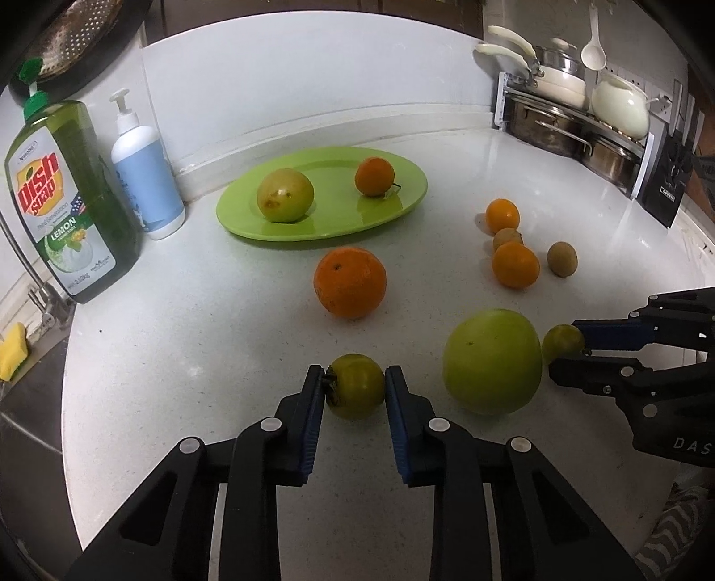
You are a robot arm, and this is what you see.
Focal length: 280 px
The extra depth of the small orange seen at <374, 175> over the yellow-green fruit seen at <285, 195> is 1.2 in.
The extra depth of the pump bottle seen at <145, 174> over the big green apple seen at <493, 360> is 4.0 in.
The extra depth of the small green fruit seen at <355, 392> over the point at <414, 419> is 0.9 in.
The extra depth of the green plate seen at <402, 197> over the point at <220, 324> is 2.6 in.
